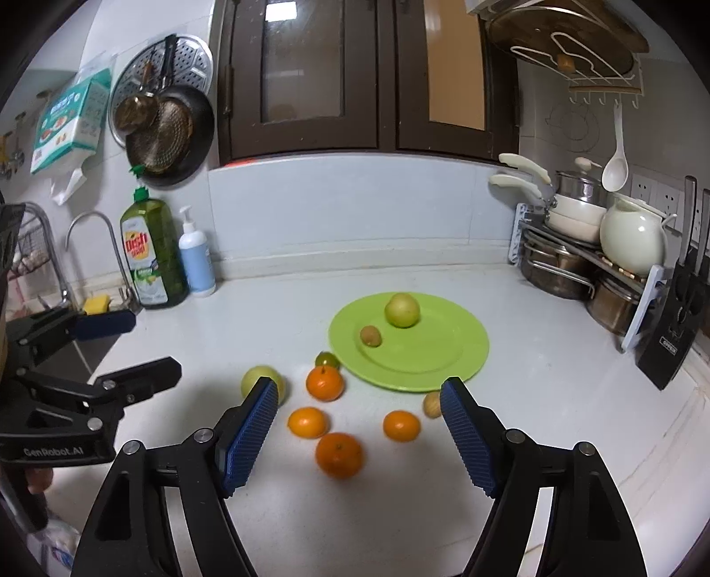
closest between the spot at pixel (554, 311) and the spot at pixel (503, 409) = the spot at pixel (503, 409)
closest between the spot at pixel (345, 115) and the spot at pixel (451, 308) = the spot at pixel (451, 308)
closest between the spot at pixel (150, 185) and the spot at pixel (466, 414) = the spot at pixel (466, 414)
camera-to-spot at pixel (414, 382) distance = 285 millimeters
